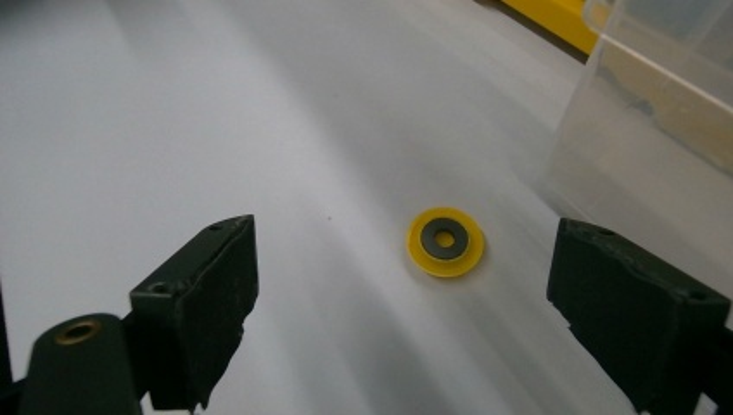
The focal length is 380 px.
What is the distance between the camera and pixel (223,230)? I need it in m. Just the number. 0.085
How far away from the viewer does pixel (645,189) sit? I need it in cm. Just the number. 15.2
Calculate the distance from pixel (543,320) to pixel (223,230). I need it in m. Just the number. 0.111
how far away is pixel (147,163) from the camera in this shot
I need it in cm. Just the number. 18.8
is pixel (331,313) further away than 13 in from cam no
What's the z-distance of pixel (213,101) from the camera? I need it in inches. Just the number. 8.1
